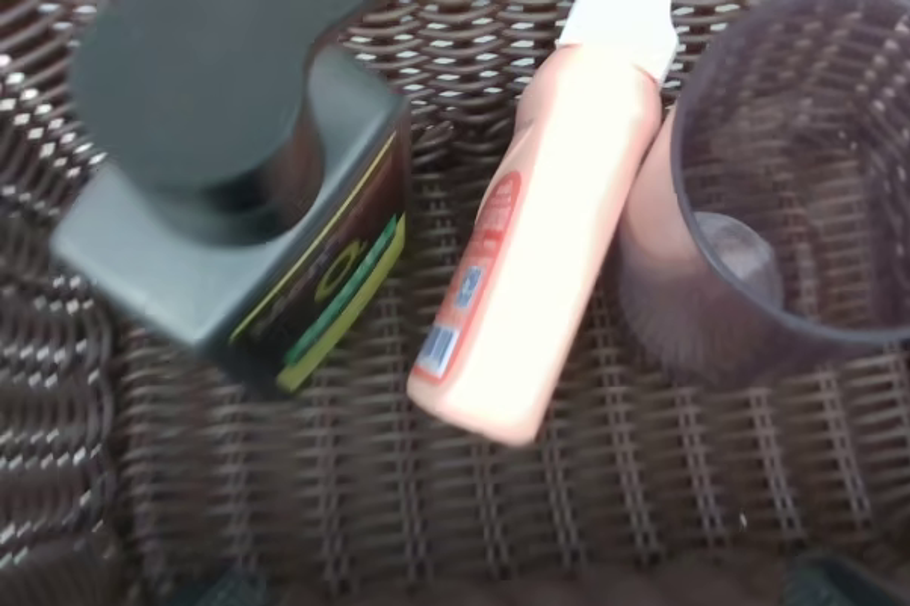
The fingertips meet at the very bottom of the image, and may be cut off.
What's the distance from the claw tips to the tan basket at (340, 494)? Reply in plain English.
Answer: The tan basket at (340, 494) sits 124 millimeters from the gripper's fingertips.
